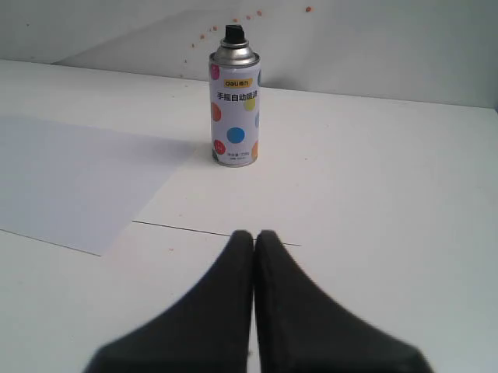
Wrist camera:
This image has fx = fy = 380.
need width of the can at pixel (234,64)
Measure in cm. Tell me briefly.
Edge to edge, the can at pixel (234,64) spans 5.6 centimeters.
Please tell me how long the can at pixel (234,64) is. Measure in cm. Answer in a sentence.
From one end to the other, the can at pixel (234,64) is roughly 16.4 centimeters.
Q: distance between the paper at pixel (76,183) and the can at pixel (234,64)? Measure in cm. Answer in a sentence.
As the crow flies, the paper at pixel (76,183) to the can at pixel (234,64) is 22.5 centimeters.
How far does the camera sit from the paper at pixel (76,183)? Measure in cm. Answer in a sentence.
The camera is separated from the paper at pixel (76,183) by 44.3 centimeters.
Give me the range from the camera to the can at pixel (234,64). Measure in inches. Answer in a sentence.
From the viewpoint of this photo, the can at pixel (234,64) is 16.1 inches away.
